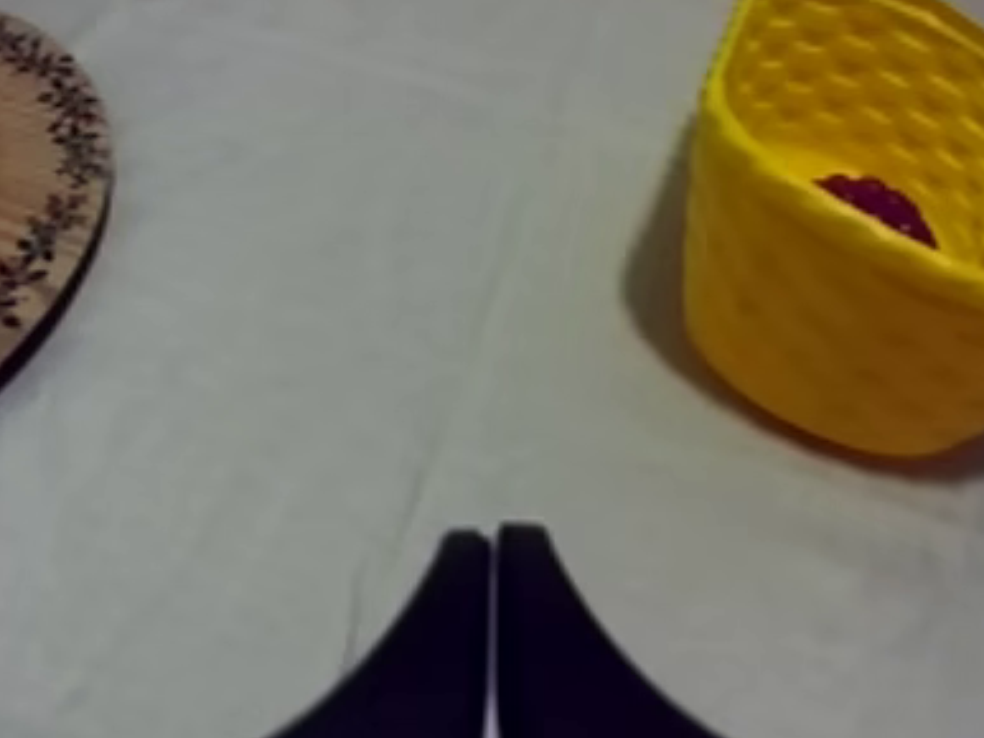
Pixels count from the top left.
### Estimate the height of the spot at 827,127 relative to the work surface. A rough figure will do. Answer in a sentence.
It's 2 cm up.

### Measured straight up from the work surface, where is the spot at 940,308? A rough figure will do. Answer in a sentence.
It's 9 cm up.

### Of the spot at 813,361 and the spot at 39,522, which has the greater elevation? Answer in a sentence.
The spot at 813,361 is higher.

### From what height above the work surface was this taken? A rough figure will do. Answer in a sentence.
The camera is at 26 cm.

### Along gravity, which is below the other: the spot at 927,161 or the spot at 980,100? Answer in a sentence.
It's the spot at 927,161.

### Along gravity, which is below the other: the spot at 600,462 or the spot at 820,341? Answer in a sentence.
It's the spot at 600,462.

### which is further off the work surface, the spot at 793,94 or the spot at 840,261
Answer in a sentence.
It's the spot at 840,261.

